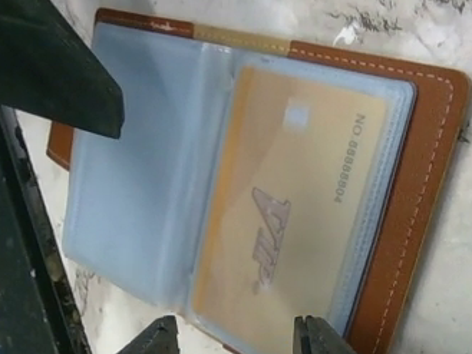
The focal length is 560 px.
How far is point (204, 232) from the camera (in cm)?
19.3
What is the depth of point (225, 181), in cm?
18.5
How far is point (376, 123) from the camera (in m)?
0.149
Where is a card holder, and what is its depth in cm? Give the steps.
Position in the image: (238, 209)
Endpoints: (195, 323), (283, 41)
Span in the image = √((283 - 195)² + (323 - 41)²) = 295 px
Physical span ≈ 9.8 cm
Distance from the camera = focal length · physical span / span in the image = 560 · 9.8 / 295 = 18.6 cm
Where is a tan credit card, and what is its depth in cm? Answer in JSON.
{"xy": [303, 136], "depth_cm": 16.4}
